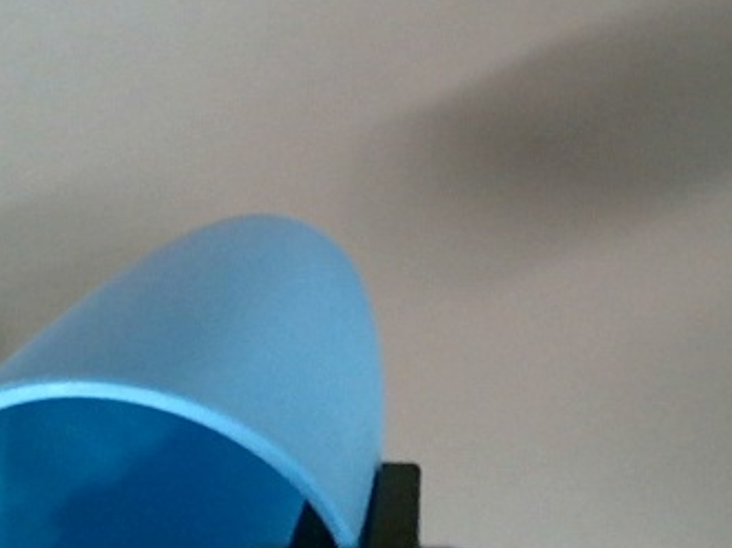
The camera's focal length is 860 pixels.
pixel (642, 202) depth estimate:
359 mm
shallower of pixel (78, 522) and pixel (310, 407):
pixel (310, 407)
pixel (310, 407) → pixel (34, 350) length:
44 mm
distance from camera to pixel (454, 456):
433 mm
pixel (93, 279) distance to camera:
403 mm
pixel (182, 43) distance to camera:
345 mm
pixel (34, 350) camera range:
140 mm
